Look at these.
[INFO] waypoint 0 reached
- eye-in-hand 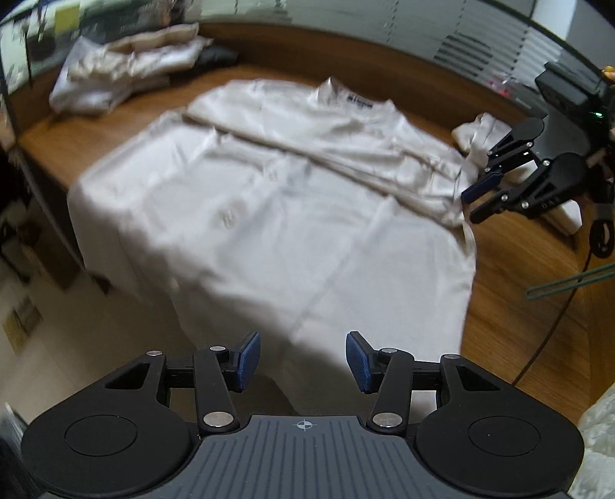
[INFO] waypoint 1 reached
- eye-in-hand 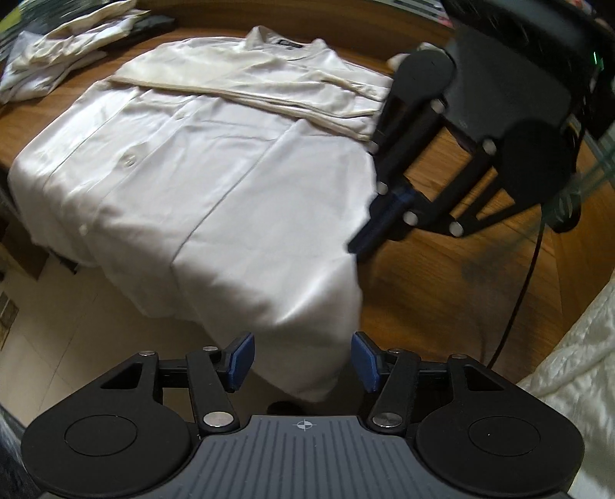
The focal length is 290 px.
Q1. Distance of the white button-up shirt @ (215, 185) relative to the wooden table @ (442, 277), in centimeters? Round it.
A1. 20 cm

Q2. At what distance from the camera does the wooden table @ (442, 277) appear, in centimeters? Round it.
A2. 21 cm

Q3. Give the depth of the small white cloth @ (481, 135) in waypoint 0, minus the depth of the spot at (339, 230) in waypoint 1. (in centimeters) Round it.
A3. 16 cm

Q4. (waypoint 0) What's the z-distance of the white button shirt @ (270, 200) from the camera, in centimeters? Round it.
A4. 29 cm

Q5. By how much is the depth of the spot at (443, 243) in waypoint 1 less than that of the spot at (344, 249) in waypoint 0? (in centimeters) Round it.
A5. 4 cm

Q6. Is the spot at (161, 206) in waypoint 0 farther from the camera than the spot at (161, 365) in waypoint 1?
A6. yes

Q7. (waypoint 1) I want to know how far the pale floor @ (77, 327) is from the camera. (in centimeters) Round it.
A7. 76 cm

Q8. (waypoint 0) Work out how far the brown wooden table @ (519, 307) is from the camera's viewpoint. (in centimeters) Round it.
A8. 25 cm

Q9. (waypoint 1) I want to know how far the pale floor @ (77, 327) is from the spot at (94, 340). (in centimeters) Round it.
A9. 10 cm

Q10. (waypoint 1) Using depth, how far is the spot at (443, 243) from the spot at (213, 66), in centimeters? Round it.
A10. 40 cm

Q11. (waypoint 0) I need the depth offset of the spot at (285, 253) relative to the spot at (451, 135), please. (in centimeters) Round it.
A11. -24 cm

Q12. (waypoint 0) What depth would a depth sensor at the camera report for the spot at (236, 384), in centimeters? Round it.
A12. 9 cm

